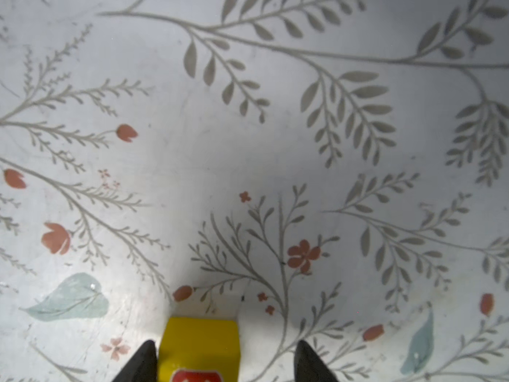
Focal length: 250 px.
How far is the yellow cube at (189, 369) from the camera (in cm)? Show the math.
Actual span ≈ 2.7 cm
Edges: (158, 368), (238, 372)
Span in the image = sqrt((238 - 158)^2 + (372 - 368)^2) = 80 px
Depth = focal length * actual span / span in the image = 250 * 2.7 / 80 = 8.4 cm
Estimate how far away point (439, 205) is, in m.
0.097
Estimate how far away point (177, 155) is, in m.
0.090
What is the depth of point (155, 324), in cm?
10.4
